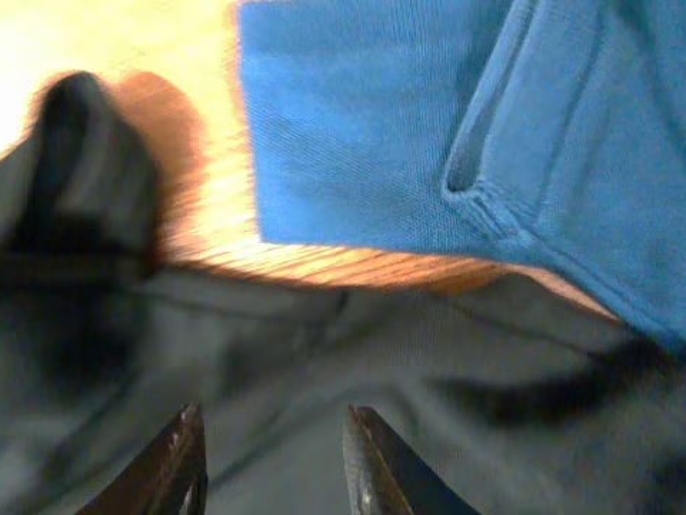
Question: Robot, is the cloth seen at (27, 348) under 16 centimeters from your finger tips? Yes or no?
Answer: Yes.

